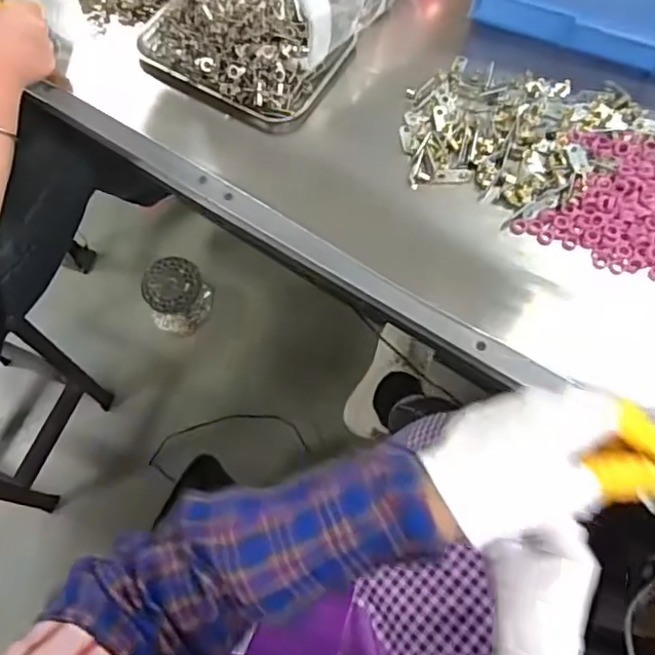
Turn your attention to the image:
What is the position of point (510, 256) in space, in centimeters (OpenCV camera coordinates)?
(18.4, -7.5, 64.2)

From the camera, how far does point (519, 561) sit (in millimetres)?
409

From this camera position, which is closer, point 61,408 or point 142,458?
point 61,408

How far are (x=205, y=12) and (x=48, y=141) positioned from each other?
0.270m

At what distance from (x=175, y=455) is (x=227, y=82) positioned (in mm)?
793

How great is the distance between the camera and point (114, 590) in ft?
1.177

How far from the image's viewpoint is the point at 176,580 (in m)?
0.369

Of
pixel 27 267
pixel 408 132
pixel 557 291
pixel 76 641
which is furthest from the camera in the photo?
pixel 27 267

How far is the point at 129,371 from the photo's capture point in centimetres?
128.7

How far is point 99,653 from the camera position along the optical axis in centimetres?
32.9

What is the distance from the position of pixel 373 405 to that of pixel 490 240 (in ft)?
1.241

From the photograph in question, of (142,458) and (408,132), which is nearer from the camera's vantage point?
(408,132)

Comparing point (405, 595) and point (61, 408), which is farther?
point (61, 408)

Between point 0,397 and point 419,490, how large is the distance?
47.40 inches

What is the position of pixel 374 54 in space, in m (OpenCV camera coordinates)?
(0.050, -0.304, 0.669)

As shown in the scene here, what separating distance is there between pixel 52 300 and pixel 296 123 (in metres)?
0.896

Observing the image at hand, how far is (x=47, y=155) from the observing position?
0.732 meters

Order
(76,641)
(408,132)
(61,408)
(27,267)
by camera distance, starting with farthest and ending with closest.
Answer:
(61,408) > (27,267) > (408,132) > (76,641)

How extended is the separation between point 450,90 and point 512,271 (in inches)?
7.54

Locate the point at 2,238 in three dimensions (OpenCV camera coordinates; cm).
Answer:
(-36.9, -10.2, 65.8)

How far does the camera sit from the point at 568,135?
57.7 centimetres

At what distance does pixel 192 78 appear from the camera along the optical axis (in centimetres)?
59.2

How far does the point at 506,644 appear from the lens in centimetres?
40.4
